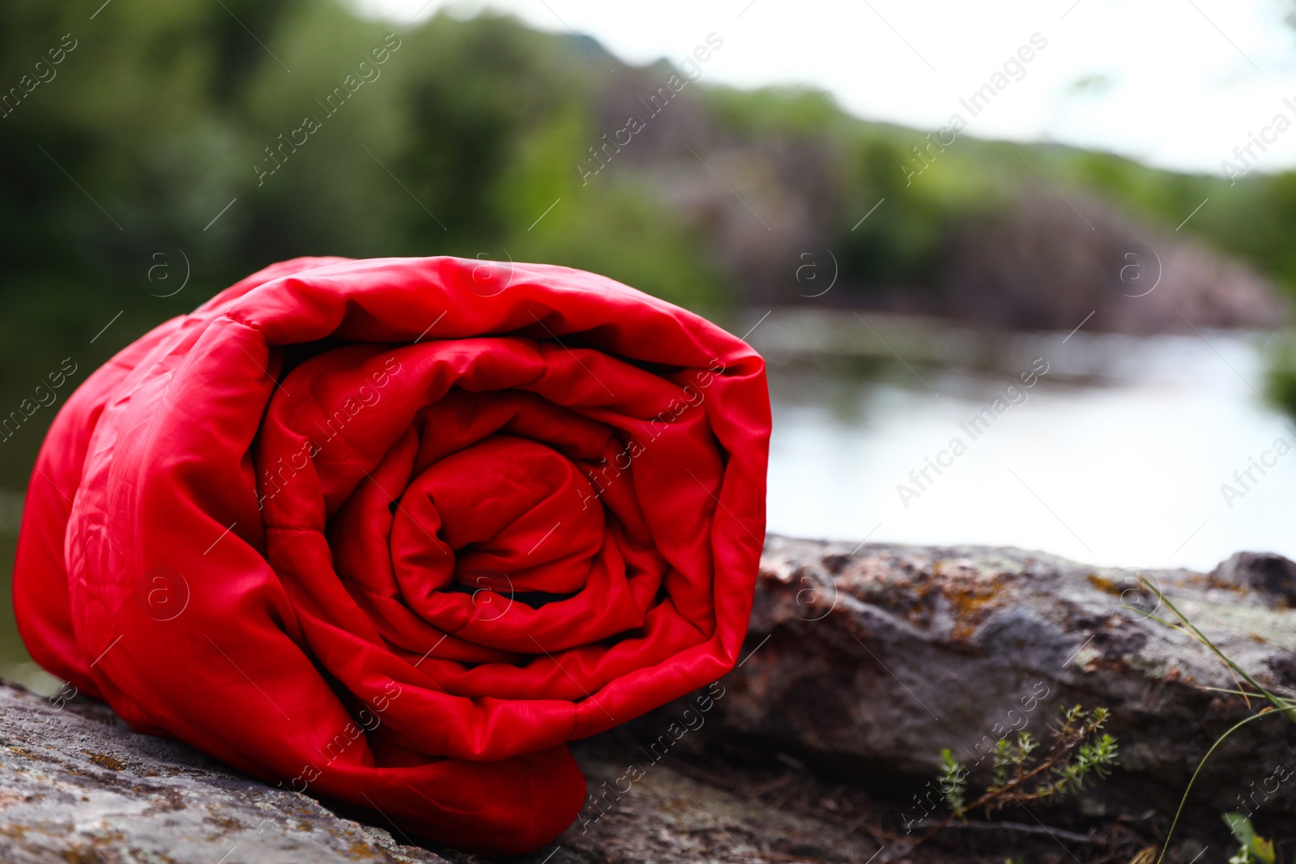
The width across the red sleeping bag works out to 28 centimetres.
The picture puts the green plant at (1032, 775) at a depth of 55 centimetres.
